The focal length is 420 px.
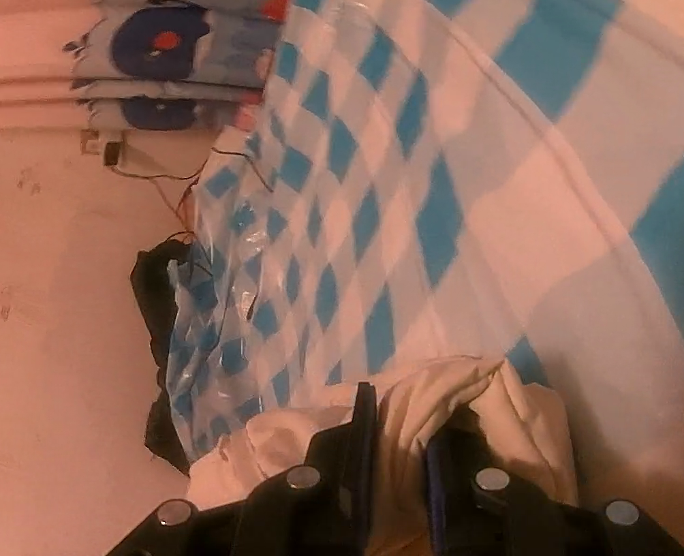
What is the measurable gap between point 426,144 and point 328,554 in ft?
0.76

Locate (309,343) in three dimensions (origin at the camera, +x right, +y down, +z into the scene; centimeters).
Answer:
(-3.9, 7.6, 48.7)

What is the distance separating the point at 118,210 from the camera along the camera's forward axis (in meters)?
1.23

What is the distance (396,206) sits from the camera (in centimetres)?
29.2

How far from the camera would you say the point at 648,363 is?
0.08 m

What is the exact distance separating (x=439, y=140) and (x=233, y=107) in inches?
34.30

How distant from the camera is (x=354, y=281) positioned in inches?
14.40

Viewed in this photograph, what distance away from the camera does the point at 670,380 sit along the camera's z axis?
75 mm

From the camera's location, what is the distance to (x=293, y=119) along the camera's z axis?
0.55 metres

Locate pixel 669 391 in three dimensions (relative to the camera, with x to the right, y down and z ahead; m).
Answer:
(0.077, 0.027, 0.074)

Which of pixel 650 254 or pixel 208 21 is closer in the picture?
pixel 650 254

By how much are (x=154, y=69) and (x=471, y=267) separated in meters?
0.89

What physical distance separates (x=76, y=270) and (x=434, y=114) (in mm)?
1229

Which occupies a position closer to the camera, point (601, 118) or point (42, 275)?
point (601, 118)

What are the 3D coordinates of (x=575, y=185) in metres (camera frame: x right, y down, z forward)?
(0.073, -0.030, 0.115)

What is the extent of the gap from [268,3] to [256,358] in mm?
686

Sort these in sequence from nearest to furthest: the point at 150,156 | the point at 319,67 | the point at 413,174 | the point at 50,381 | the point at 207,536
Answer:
the point at 207,536
the point at 413,174
the point at 319,67
the point at 50,381
the point at 150,156

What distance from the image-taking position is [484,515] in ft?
0.22

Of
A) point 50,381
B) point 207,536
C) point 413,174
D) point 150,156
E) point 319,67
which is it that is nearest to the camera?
point 207,536

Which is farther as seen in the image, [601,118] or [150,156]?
[150,156]

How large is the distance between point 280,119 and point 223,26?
40.3 cm

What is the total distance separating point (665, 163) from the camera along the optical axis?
8.0 cm

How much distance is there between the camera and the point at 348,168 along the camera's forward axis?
409 mm
